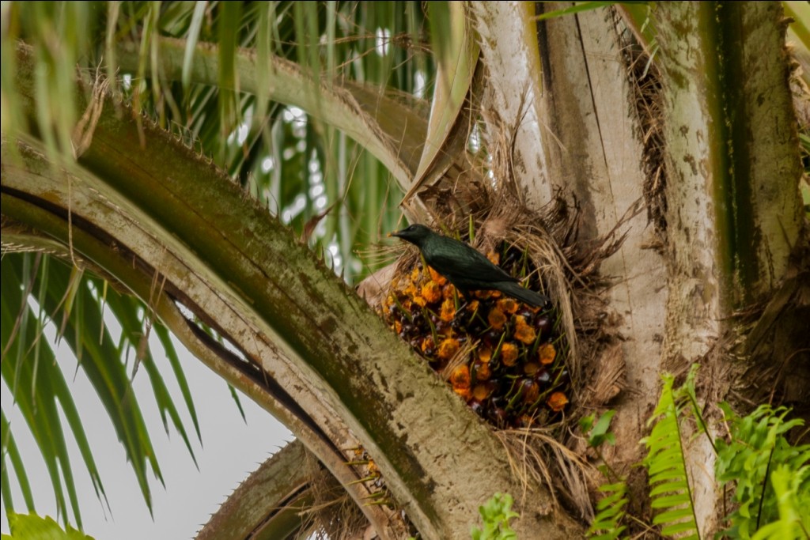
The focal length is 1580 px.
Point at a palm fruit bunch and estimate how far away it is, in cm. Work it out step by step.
Location: (485, 342)
Endpoints: (396, 277), (565, 405)
Size in the image = sqrt((565 - 396)**2 + (405 - 277)**2) = 212 px
Actual size ~ 26.0 cm
Depth = focal length * actual size / size in the image = 1580 * 26.0 / 212 = 193.8 cm
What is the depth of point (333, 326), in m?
1.745
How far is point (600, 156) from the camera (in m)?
1.938
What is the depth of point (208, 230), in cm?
172.1
